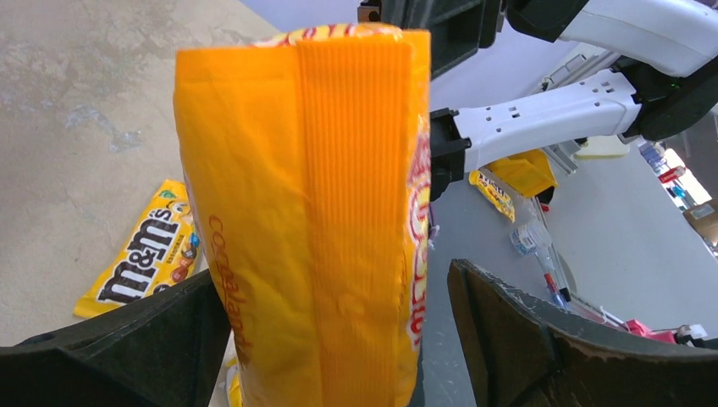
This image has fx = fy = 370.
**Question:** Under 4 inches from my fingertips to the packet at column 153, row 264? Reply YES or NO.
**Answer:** NO.

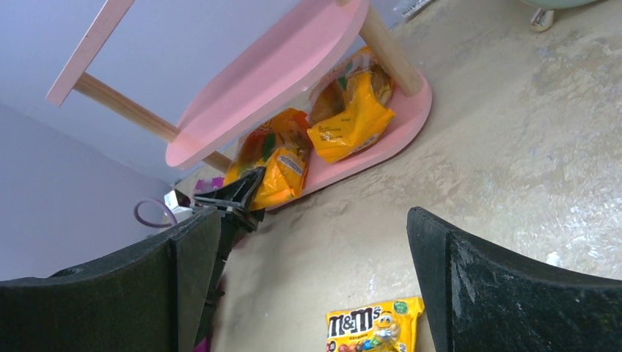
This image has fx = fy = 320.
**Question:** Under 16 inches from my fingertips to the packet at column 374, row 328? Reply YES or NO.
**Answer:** YES.

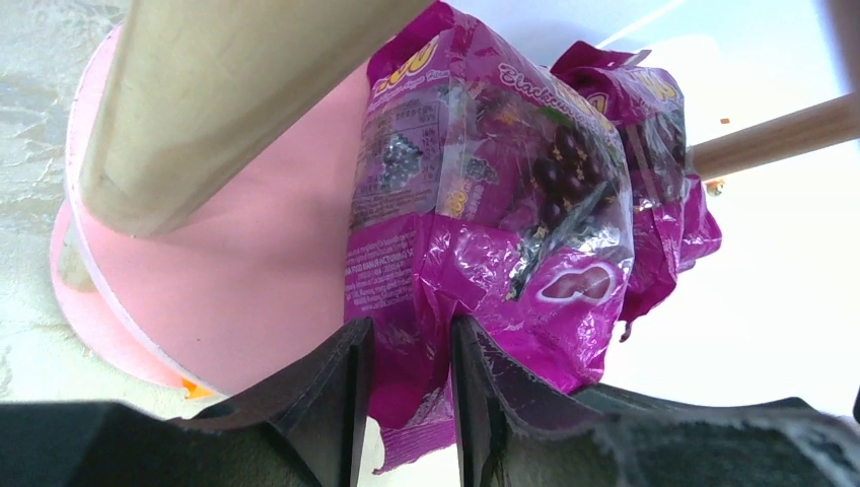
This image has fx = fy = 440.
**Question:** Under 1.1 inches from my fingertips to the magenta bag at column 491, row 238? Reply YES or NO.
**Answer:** NO.

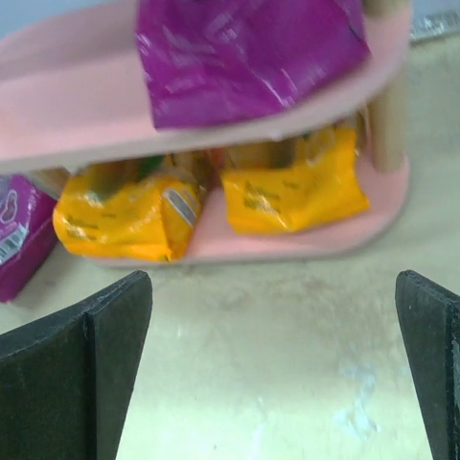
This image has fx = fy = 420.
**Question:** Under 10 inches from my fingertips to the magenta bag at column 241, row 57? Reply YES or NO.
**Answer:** YES.

